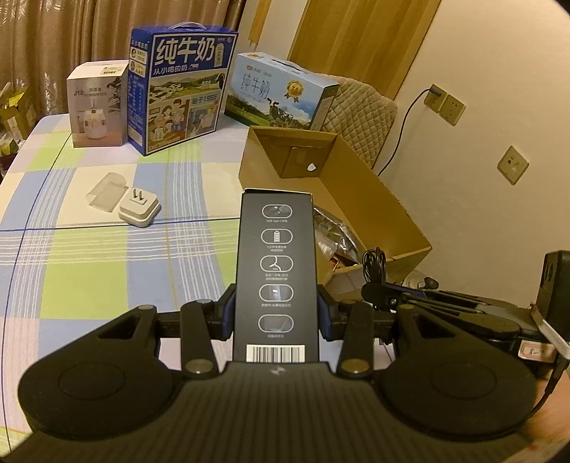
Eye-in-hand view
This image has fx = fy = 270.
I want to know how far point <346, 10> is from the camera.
About 24.1 inches
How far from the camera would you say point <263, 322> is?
About 4.8 inches
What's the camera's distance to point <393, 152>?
About 39.4 inches
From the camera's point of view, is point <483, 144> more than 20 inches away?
Yes
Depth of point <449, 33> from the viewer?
About 24.5 inches
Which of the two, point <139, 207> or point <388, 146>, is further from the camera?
Point <388, 146>
